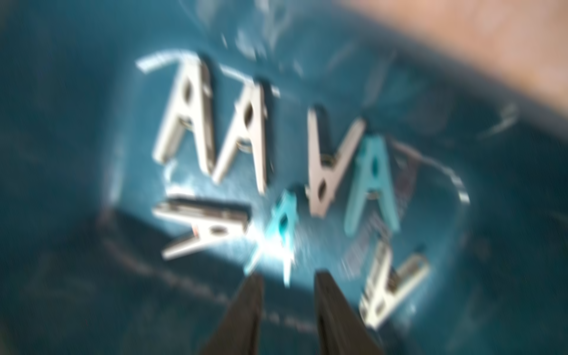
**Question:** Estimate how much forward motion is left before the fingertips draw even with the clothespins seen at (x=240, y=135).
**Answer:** It's 4.3cm.

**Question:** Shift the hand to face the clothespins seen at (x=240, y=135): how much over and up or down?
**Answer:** About 2.5cm to the left and 5.8cm up.

